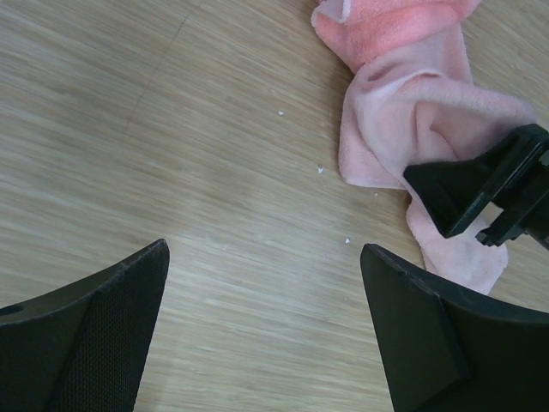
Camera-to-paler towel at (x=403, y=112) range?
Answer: 0.281 metres
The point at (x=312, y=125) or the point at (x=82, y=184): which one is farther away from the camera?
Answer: The point at (x=312, y=125)
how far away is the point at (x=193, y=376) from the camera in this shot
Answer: 0.307 metres
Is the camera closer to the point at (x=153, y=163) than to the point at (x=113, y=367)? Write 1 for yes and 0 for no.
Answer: 0
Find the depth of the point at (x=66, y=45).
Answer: 0.243 metres
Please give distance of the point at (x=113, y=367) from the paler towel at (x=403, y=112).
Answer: 0.272 metres
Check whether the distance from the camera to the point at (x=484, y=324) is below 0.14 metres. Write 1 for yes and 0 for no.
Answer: 1
